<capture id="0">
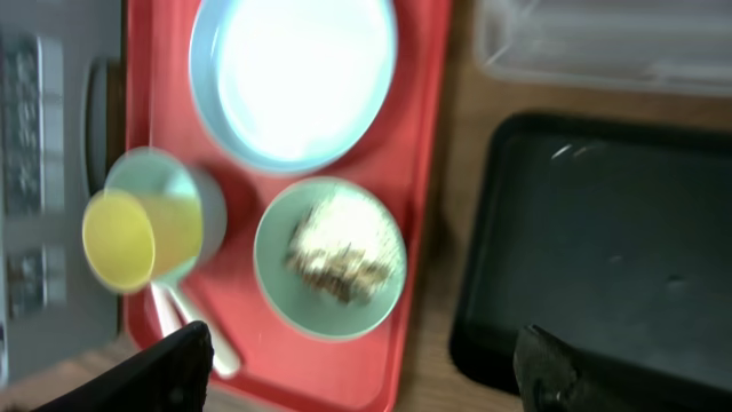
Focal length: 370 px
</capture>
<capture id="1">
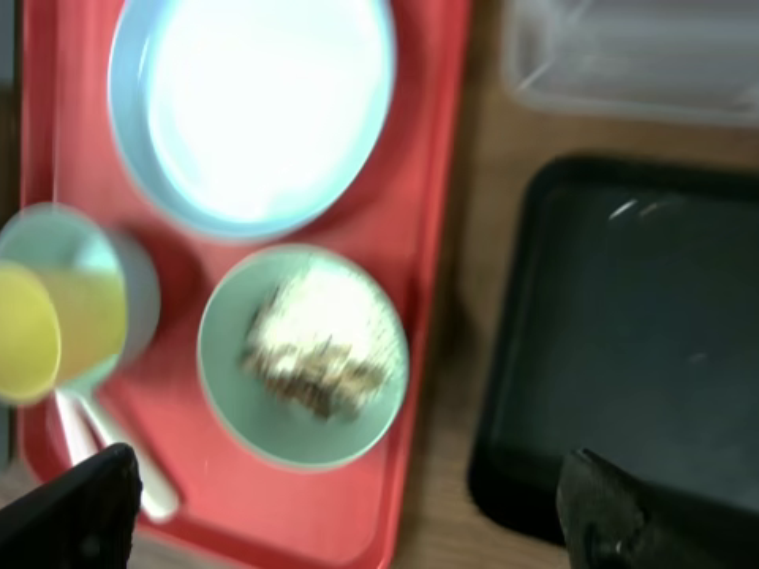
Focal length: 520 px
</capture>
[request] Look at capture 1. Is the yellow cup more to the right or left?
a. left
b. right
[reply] a. left
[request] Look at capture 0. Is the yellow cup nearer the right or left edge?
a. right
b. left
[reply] b. left
